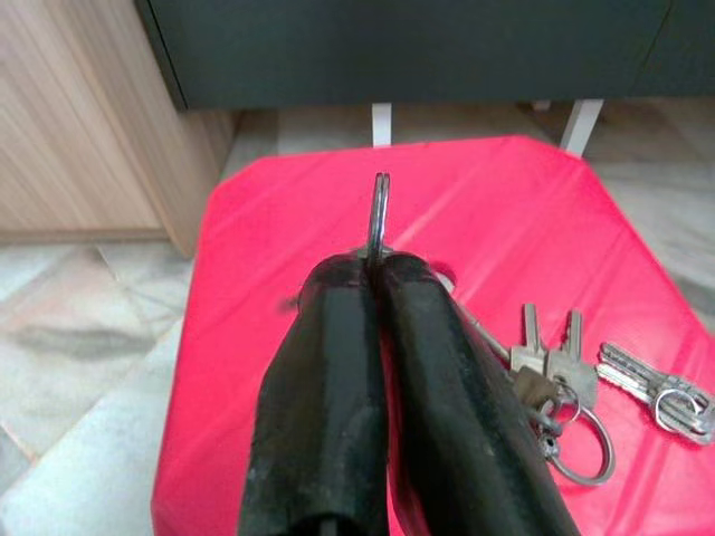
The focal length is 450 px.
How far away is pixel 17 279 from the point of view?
85.6 centimetres

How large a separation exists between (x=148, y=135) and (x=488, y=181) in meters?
0.602

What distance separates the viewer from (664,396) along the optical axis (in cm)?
18.0

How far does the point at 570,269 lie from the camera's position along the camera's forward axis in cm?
23.5

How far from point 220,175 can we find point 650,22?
0.826 meters

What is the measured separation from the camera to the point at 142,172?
699 millimetres

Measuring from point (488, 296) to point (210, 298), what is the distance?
147mm

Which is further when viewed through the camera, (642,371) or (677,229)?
(677,229)

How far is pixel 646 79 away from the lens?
731 millimetres

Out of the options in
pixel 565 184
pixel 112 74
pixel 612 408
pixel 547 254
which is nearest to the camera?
pixel 612 408

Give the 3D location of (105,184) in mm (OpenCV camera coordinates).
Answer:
(-401, -126, 721)

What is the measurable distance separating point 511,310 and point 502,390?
0.554ft

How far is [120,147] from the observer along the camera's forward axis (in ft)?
2.179

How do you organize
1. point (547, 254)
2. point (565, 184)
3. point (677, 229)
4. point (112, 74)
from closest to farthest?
point (547, 254) < point (565, 184) < point (112, 74) < point (677, 229)

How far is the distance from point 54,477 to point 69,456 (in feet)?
0.096

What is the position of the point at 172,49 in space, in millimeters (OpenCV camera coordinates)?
(-291, -340, 714)

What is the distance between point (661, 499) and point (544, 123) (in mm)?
1059

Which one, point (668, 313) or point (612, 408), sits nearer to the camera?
point (612, 408)

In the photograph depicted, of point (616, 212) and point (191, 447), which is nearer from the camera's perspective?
point (191, 447)

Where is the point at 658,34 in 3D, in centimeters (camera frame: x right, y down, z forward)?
(45.7, -34.6, 67.5)

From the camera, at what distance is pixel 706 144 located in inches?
39.26

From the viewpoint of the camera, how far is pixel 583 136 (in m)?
0.893

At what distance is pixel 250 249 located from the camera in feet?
0.865
